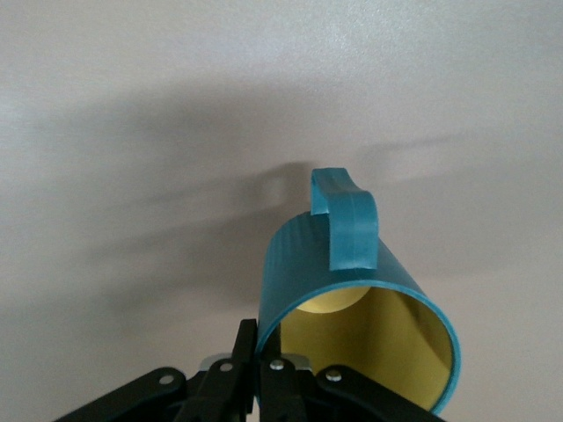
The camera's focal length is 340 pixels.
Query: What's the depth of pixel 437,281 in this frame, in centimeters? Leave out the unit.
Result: 26.6
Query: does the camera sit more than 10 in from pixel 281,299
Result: no
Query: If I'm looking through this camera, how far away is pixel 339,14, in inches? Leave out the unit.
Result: 7.6
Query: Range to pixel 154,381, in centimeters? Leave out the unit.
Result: 10.7
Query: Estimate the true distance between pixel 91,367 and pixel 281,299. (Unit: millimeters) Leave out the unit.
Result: 253
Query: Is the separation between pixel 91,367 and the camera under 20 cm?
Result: no
